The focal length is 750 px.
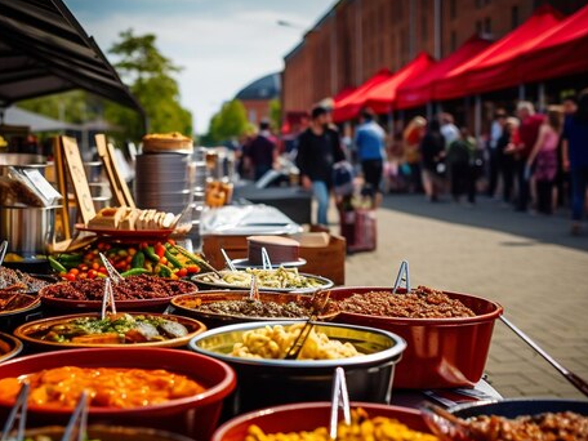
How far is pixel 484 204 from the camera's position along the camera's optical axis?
19775 millimetres

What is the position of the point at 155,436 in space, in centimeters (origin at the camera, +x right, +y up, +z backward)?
(-25, -38, -131)

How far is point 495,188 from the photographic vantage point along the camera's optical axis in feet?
71.8

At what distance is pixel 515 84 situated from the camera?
15.2 metres

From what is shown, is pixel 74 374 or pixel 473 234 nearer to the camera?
pixel 74 374

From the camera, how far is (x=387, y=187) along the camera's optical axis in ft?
86.6

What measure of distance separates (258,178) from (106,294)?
14388 mm

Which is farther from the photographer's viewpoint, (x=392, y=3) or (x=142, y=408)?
(x=392, y=3)

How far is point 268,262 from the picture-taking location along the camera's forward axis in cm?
341

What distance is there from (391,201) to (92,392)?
827 inches

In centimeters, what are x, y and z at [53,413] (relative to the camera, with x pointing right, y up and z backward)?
(-45, -36, -137)

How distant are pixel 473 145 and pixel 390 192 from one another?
22.4 ft

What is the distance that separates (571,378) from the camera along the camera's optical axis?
1861 mm

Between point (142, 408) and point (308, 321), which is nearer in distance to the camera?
point (142, 408)

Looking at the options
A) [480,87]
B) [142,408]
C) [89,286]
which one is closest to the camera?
[142,408]

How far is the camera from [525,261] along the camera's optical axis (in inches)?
390

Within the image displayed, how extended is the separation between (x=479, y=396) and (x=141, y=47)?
150 ft

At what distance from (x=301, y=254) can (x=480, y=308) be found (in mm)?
2484

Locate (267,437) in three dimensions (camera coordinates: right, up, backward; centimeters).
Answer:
(-5, -43, -148)

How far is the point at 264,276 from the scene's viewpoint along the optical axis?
310 cm

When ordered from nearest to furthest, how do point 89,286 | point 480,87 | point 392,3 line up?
1. point 89,286
2. point 480,87
3. point 392,3

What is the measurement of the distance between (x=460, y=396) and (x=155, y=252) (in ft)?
5.55

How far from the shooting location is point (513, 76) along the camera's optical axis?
15.2 meters
